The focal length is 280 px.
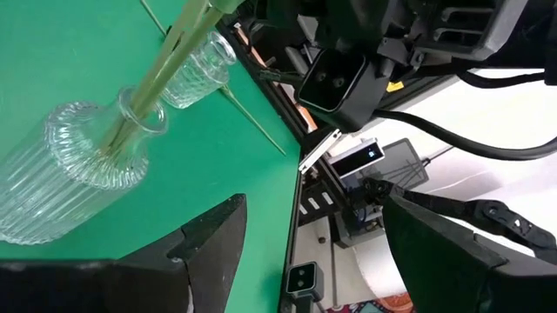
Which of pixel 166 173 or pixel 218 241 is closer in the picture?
pixel 218 241

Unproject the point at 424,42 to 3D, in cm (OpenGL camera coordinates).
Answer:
(7.2, 5.9, -14.1)

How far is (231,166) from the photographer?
443 millimetres

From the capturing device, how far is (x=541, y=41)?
0.527 feet

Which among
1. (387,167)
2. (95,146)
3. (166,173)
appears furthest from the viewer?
(387,167)

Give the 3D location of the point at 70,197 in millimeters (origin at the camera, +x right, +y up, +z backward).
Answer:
(-116, -21, -153)

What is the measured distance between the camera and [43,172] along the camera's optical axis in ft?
0.470

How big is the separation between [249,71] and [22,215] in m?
0.589

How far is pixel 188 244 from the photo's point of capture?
6.5 cm

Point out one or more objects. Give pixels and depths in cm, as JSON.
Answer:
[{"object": "ribbed vase", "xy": [78, 165], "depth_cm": 14.4}]

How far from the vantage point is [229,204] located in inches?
3.68

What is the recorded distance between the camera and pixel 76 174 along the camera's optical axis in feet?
0.471

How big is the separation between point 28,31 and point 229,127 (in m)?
0.280

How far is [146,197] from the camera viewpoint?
288 mm

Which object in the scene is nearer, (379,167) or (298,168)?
(298,168)

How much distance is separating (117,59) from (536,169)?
11.833 feet

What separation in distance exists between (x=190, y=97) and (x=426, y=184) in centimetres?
313.7

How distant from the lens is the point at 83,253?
21.8 centimetres
